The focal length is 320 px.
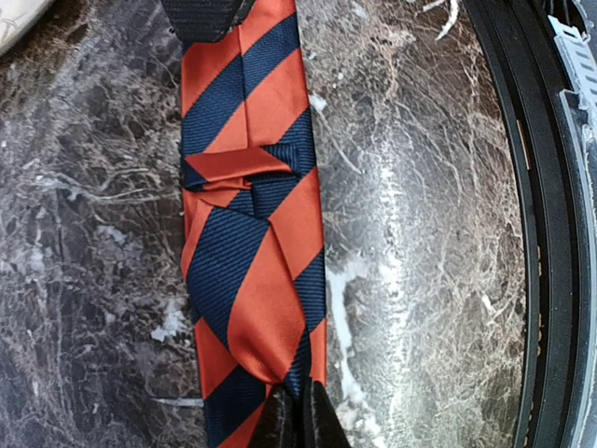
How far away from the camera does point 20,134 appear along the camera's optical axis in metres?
0.132

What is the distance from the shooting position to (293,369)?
0.087 metres

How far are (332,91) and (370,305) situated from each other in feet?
0.317

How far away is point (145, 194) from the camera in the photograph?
0.130 m

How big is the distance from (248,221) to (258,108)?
0.057m

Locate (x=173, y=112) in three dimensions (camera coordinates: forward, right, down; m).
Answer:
(0.135, -0.054, -0.052)

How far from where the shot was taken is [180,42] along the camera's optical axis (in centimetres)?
14.0

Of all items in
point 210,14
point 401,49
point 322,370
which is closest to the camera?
point 210,14

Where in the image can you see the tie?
(247, 280)

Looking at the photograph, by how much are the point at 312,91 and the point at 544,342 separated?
17.6 cm

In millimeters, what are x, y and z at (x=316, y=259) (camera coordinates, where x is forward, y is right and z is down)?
(123, 10, 13)

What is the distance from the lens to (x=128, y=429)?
0.117m

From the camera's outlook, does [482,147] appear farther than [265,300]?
Yes

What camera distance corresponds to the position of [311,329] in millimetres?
121

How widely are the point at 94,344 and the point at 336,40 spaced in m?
0.187

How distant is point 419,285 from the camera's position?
0.421 ft

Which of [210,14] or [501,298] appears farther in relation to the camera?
[501,298]

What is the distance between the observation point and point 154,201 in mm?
130
